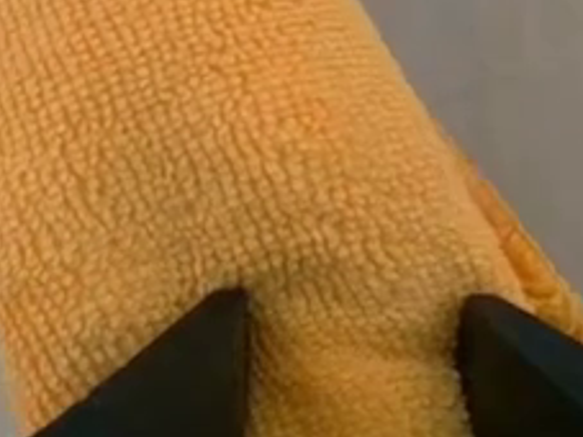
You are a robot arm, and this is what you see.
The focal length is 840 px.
how far is pixel <250, 109> from pixel <365, 389> in real life
Answer:
around 41 millimeters
what is distance of pixel <111, 122> to the camera
Answer:
around 117 millimeters
Please tell me the depth of pixel <365, 389> as seen from the camera.
Answer:
around 103 millimeters
Could you check if pixel <121, 176> is closer to the camera than 90 millimeters? True or false?
Answer:
false
